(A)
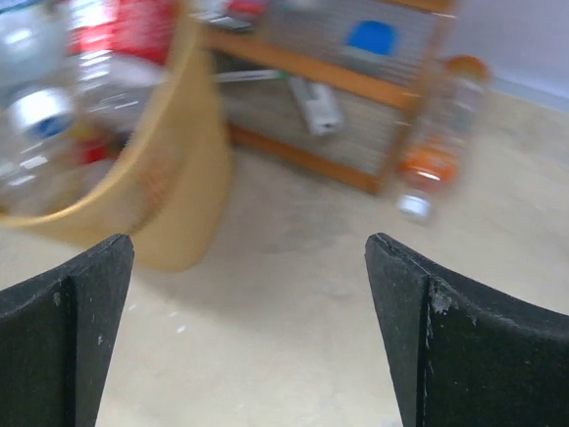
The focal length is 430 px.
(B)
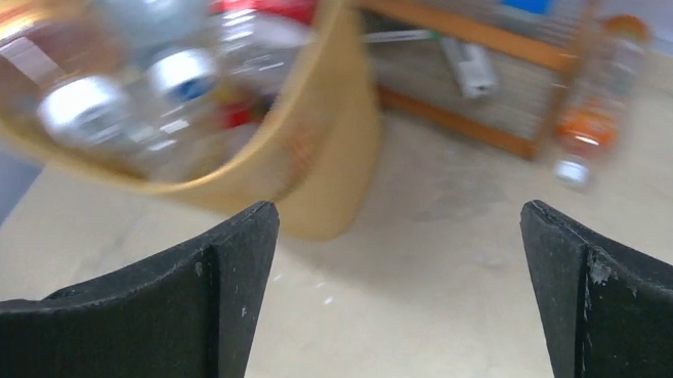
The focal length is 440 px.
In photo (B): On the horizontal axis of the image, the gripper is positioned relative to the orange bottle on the left.
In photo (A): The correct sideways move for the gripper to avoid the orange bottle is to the left.
